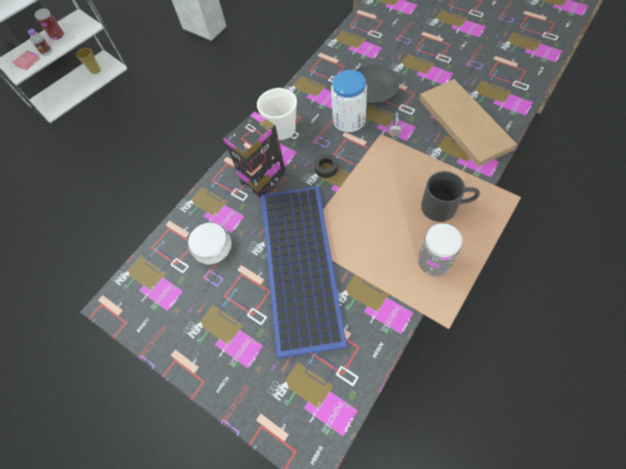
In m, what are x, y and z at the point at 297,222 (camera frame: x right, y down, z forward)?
(-0.032, -0.026, 0.892)

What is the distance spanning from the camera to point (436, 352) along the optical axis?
1.484 metres

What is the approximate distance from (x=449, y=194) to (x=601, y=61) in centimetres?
177.9

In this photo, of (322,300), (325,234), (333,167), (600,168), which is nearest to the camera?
(322,300)

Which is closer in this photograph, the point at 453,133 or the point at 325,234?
the point at 325,234

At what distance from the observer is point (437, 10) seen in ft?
3.933

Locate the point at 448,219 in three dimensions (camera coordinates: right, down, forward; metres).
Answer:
(0.283, -0.032, 0.882)

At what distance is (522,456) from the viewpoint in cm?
131.7

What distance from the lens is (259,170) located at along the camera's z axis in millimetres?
885

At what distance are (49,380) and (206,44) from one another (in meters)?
1.826

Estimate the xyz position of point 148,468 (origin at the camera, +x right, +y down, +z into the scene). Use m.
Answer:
(-0.541, 0.769, 1.384)

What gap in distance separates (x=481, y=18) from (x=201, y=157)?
1.297m

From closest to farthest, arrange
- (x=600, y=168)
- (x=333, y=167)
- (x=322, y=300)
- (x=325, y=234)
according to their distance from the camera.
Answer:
(x=322, y=300), (x=325, y=234), (x=333, y=167), (x=600, y=168)

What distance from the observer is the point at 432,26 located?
1.168 metres

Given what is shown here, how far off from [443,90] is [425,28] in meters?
0.258

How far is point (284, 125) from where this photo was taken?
970mm

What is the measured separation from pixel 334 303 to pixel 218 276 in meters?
0.247

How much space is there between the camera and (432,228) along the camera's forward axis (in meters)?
0.763

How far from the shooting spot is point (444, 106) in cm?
100.5

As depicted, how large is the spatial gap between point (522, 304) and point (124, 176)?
1.774m

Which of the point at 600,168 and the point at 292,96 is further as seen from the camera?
the point at 600,168

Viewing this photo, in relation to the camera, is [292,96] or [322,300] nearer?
[322,300]

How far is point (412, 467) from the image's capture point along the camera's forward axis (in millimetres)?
1327
